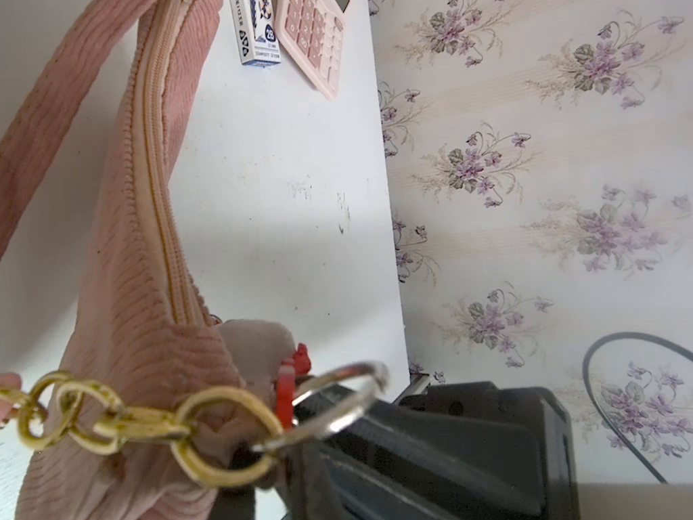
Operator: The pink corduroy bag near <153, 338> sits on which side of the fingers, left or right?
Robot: Confirmed: left.
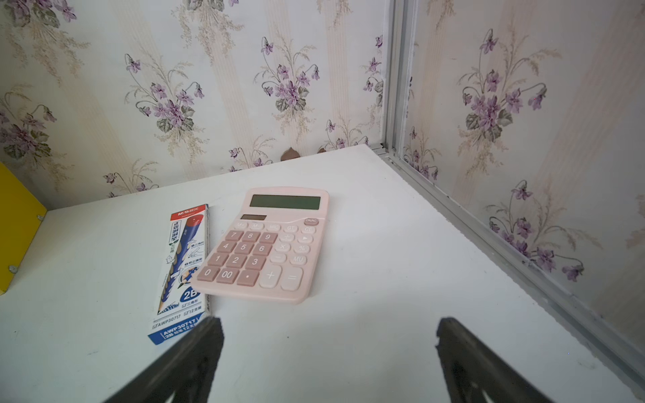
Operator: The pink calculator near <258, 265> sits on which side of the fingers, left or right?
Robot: Confirmed: left.
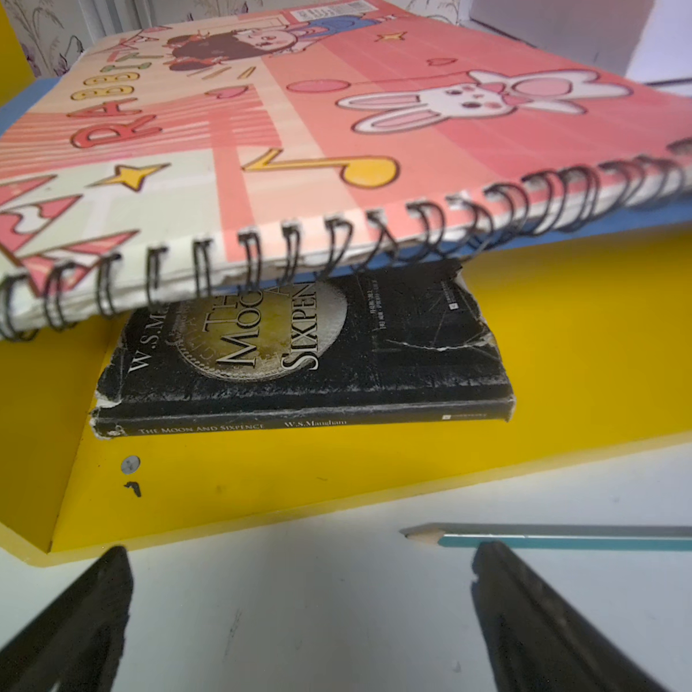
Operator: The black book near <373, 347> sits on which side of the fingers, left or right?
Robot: Confirmed: right.
